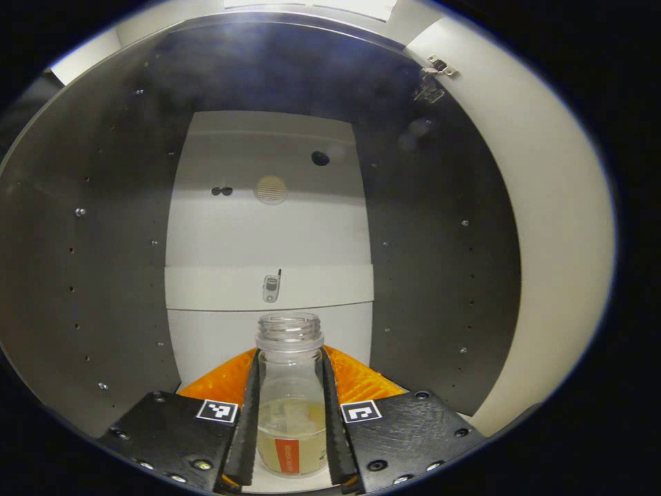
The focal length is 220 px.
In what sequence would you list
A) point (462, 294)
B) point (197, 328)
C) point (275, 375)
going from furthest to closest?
1. point (197, 328)
2. point (462, 294)
3. point (275, 375)

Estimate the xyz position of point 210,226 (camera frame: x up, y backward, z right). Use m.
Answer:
(0.036, -0.294, -0.179)

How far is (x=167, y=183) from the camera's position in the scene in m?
0.251

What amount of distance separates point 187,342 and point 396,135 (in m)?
0.485

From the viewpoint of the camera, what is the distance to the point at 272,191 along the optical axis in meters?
0.342

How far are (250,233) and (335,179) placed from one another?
0.637ft

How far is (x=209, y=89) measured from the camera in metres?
0.250

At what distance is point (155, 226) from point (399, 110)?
1.330ft

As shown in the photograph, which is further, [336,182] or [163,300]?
[336,182]

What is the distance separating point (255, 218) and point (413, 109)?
308 mm

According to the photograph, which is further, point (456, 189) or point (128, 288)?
point (456, 189)

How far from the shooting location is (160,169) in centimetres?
21.6

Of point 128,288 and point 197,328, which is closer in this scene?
point 128,288

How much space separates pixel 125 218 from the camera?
145 millimetres

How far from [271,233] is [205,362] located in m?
0.257

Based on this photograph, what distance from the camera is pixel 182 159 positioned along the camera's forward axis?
28.9cm

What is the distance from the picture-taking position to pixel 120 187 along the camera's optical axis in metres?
0.127

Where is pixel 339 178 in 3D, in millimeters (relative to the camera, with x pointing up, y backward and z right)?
(149, -397, 21)

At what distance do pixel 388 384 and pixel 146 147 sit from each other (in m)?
0.329

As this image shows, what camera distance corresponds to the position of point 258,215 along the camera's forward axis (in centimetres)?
32.6

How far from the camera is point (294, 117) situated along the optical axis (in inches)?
15.50

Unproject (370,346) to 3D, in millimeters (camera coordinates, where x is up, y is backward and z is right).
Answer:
(-202, -365, 78)

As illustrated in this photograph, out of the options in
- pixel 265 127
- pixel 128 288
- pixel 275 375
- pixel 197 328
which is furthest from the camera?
pixel 265 127
